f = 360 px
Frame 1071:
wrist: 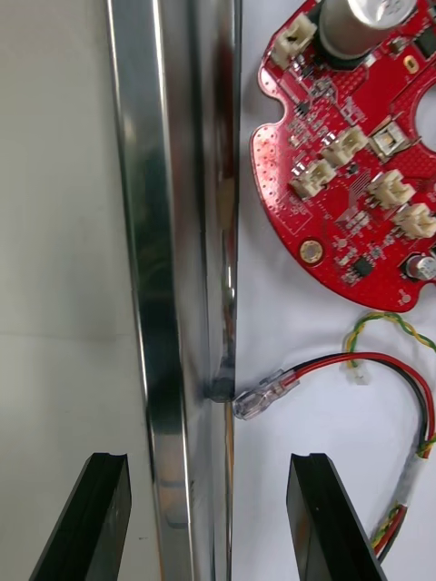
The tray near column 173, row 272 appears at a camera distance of eight centimetres.
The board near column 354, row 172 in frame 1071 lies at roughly nine centimetres from the camera.
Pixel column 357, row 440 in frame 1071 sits thirteen centimetres from the camera.
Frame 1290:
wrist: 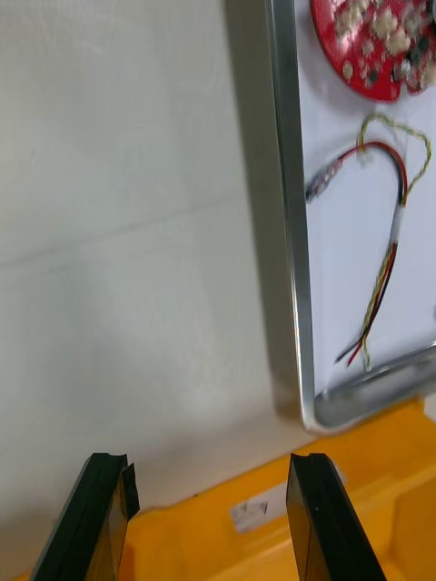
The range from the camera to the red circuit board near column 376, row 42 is seventeen centimetres.
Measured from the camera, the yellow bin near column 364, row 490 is twenty-six centimetres away.
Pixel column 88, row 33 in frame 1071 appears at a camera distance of ten centimetres.
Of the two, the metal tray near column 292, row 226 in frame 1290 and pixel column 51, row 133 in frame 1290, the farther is the metal tray near column 292, row 226 in frame 1290.
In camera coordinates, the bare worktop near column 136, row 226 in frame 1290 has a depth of eighteen centimetres.
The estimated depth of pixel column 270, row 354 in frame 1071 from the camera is twelve centimetres.
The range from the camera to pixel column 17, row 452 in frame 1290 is twenty-one centimetres.
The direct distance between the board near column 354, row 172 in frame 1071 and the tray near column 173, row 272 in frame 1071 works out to five centimetres.
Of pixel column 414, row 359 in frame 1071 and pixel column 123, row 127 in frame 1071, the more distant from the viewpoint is pixel column 414, row 359 in frame 1071.
